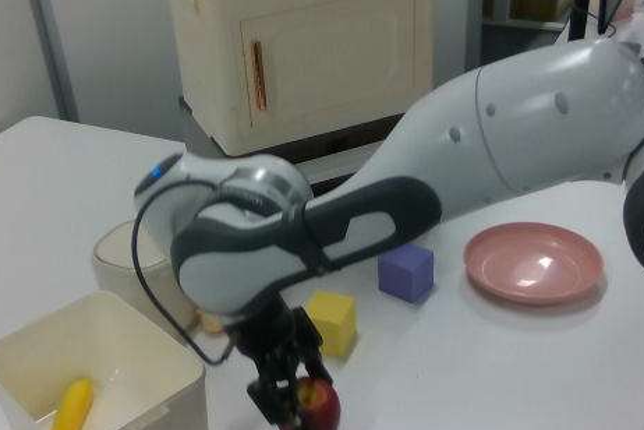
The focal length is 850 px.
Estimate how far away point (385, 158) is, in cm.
67.9
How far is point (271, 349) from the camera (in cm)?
91.4
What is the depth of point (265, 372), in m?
0.925
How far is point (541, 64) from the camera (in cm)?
63.1
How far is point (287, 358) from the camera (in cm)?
93.6
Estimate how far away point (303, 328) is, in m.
1.007
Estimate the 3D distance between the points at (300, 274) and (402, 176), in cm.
12.6
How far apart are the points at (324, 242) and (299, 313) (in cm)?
31.2
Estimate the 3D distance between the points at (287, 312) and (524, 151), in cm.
37.2
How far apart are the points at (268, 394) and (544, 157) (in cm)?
41.0
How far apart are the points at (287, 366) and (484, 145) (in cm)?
38.8
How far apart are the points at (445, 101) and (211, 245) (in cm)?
23.0
